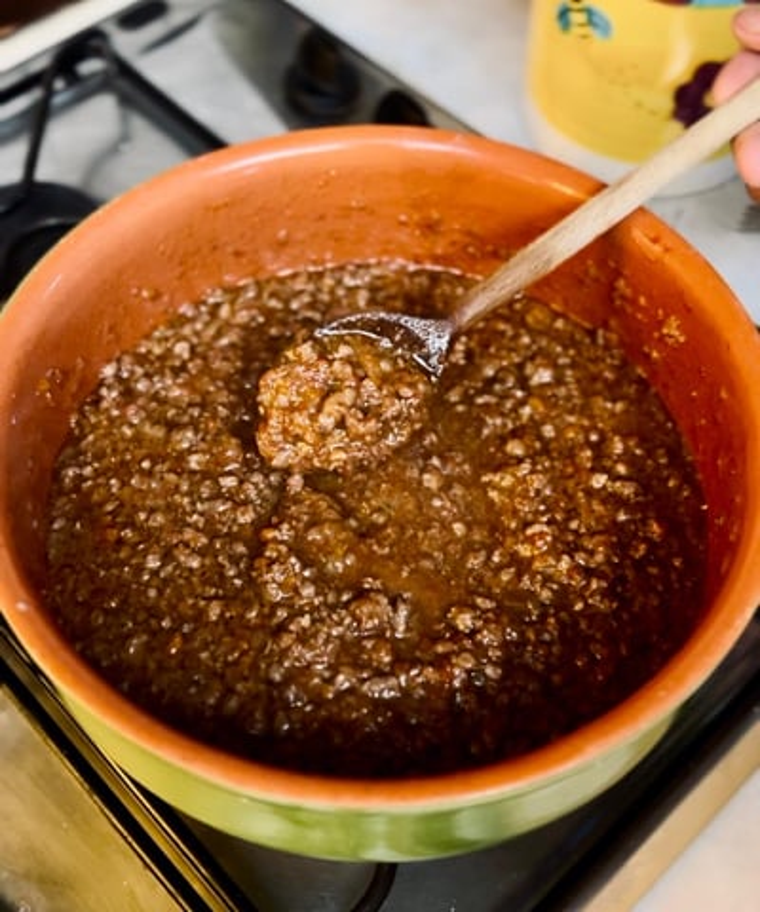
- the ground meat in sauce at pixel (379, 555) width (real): 22.0 cm
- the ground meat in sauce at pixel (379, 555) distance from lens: 64.2 cm
